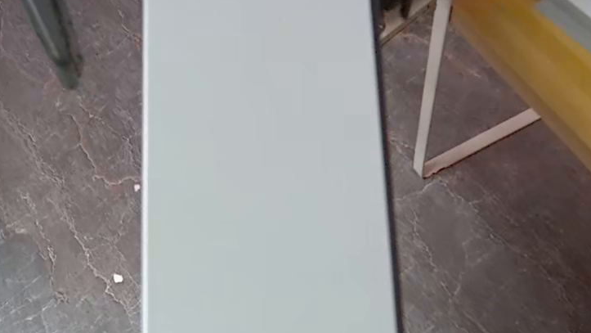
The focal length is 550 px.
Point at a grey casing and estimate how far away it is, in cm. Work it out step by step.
Pixel: (272, 257)
Edge pixels: (141, 293), (396, 285)
Apparent size = sqrt((396 - 141)^2 + (293 - 285)^2) = 255 px
True size: about 4.0 cm
Depth = focal length * true size / apparent size = 550 * 4.0 / 255 = 8.6 cm
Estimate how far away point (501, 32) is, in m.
0.30
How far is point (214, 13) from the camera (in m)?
0.10
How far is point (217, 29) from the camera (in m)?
0.10
